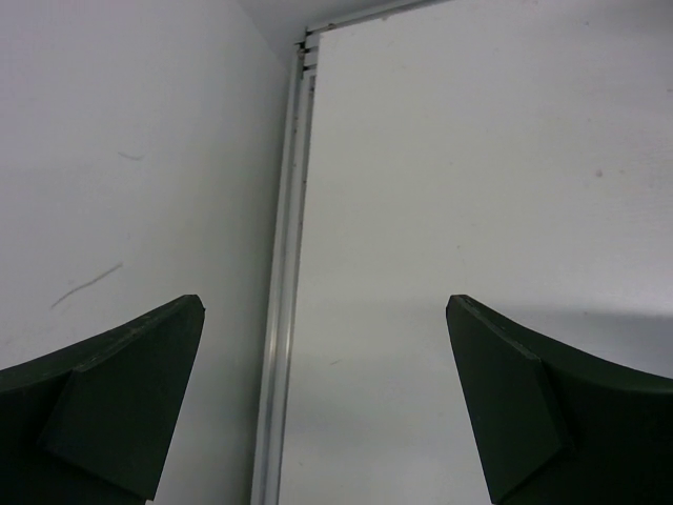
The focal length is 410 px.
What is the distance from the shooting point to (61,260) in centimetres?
32.9

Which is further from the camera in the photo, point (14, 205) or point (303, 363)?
point (303, 363)

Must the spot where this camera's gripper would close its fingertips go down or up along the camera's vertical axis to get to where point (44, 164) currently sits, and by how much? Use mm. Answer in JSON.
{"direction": "up", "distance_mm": 90}

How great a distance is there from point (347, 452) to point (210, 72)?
18.49 inches

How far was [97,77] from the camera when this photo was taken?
0.366 m

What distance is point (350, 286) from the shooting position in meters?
0.434

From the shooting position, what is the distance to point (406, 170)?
444 mm

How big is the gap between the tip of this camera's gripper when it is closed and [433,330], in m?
0.265

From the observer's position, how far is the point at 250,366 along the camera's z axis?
55.4 centimetres

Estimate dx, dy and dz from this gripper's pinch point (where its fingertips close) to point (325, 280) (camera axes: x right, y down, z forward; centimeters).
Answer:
(-0.9, 0.8, 29.8)

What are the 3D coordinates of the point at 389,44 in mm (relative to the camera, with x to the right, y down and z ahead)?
(61, -258, 493)

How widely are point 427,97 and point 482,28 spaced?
9.7cm

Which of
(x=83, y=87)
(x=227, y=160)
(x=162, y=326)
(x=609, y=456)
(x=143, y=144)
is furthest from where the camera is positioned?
(x=227, y=160)

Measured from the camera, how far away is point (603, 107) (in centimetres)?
38.4

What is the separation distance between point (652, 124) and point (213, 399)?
1.744ft

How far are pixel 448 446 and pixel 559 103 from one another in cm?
34.3

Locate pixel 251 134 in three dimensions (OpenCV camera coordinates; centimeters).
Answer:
(-12.5, -17.7, 58.8)

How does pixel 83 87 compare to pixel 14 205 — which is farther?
pixel 83 87

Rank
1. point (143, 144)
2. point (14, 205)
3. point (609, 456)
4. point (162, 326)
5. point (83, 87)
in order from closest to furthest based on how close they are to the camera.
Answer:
point (609, 456)
point (162, 326)
point (14, 205)
point (83, 87)
point (143, 144)

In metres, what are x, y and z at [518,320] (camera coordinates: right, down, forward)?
(0.160, 0.056, 0.366)

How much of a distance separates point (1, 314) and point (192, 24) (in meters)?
0.382

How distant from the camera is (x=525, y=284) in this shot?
0.371 meters

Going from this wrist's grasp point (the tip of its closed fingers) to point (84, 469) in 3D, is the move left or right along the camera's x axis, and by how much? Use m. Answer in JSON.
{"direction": "left", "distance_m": 0.046}

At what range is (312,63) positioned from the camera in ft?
1.787

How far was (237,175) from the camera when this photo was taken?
1.809 feet

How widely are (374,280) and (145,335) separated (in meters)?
0.331

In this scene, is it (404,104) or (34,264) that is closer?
(34,264)
